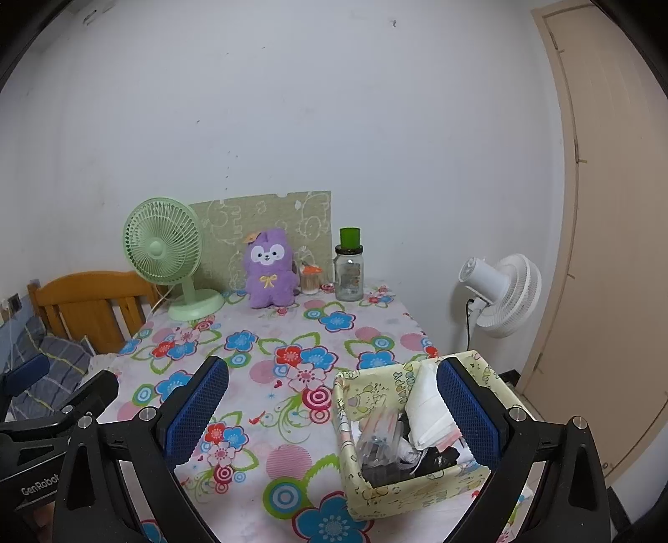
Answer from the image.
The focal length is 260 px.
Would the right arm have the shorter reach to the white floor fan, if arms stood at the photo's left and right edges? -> yes
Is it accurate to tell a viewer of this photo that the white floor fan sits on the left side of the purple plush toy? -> no
